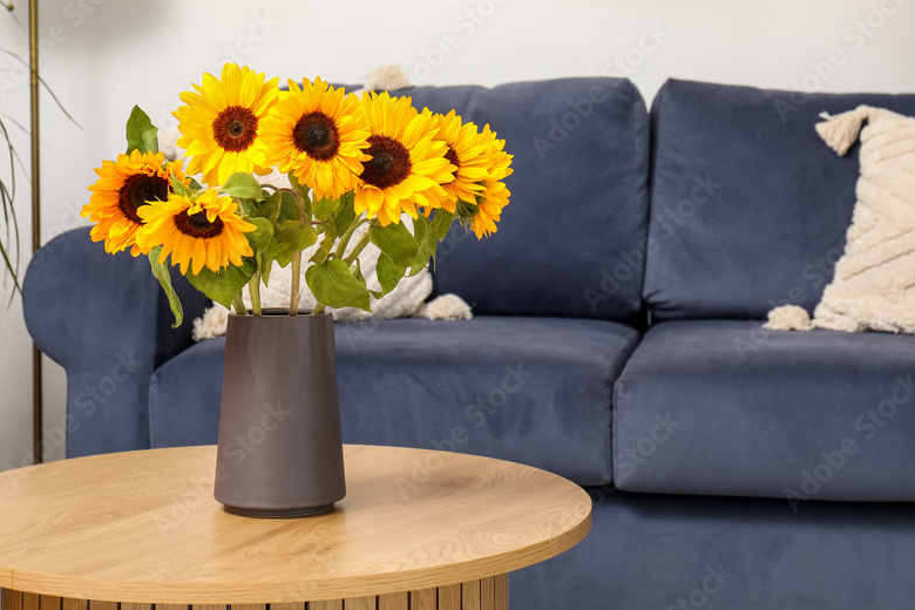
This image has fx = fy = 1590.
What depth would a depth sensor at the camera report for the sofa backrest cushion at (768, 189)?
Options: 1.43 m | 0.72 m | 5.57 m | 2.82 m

2.82 m

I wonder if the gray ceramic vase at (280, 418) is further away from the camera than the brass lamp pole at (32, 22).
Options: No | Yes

No

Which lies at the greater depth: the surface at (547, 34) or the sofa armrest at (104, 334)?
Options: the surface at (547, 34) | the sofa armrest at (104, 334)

the surface at (547, 34)

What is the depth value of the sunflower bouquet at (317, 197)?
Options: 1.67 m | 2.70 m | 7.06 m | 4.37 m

1.67 m

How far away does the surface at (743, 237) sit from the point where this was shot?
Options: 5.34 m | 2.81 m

2.81 m

